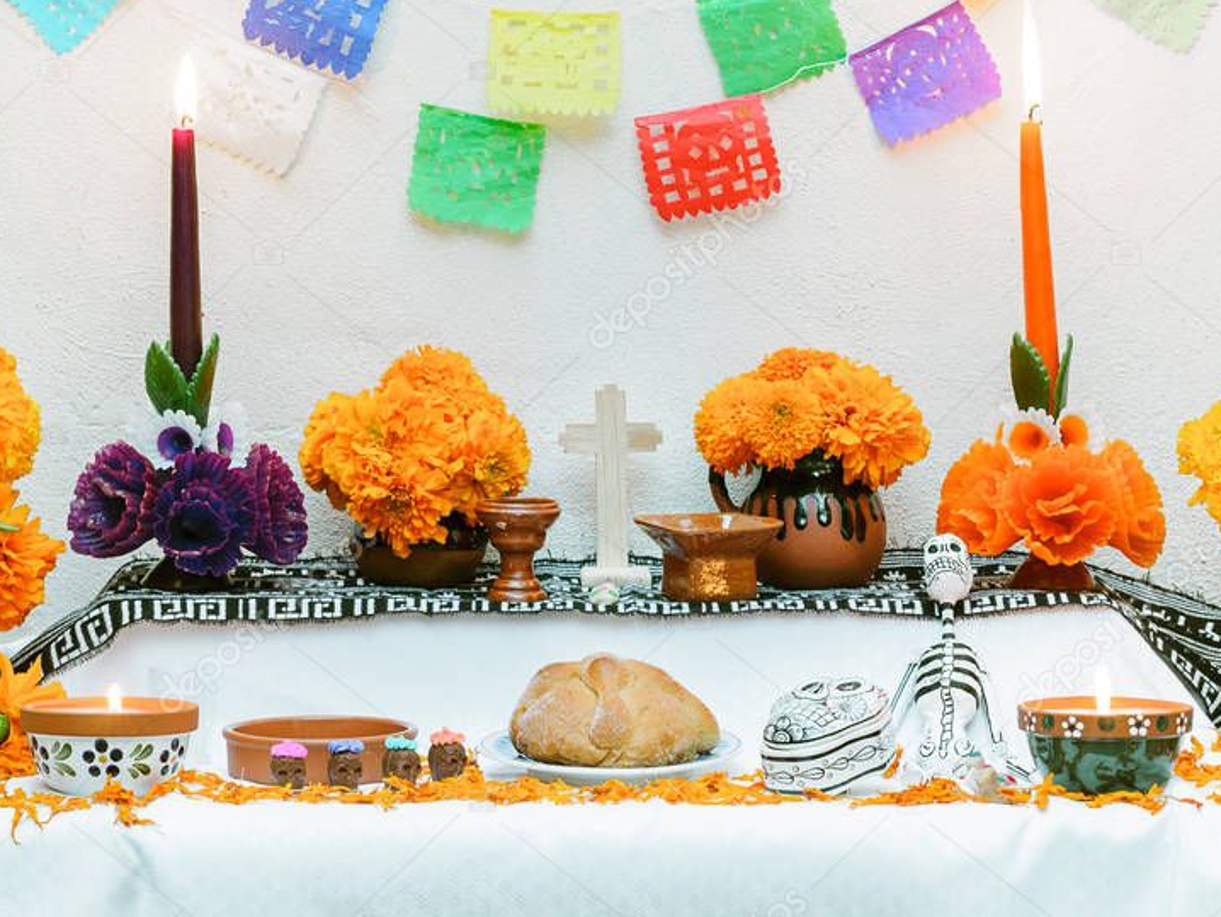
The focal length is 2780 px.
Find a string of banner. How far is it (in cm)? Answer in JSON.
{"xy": [580, 51], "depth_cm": 230.6}
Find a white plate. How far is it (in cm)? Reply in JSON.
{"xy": [602, 773], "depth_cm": 177.9}
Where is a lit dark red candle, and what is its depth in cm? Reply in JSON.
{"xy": [186, 230], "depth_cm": 211.4}
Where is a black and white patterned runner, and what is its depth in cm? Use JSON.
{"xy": [891, 592], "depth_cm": 205.4}
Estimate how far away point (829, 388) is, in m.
2.098
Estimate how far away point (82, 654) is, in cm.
197.9
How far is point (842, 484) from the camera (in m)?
2.099
